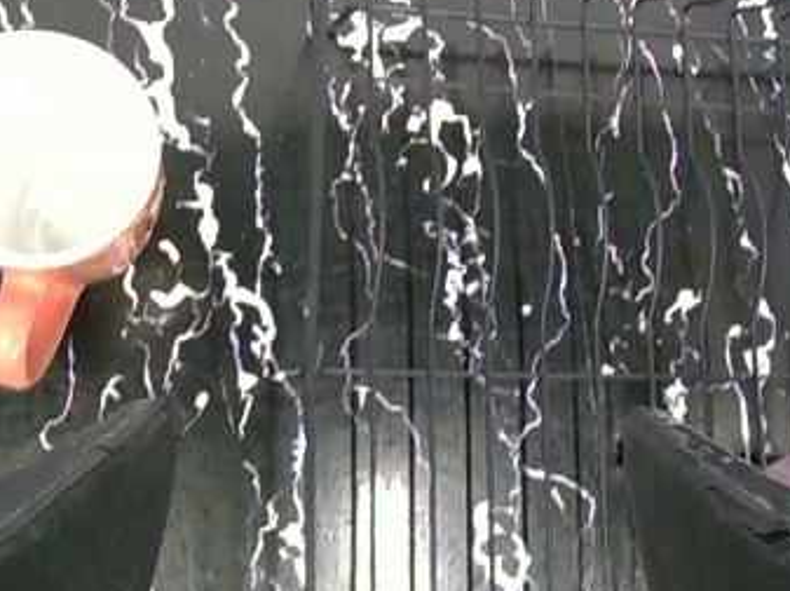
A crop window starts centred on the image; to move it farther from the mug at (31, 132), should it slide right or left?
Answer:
right
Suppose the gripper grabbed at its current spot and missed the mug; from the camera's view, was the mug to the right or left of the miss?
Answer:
left
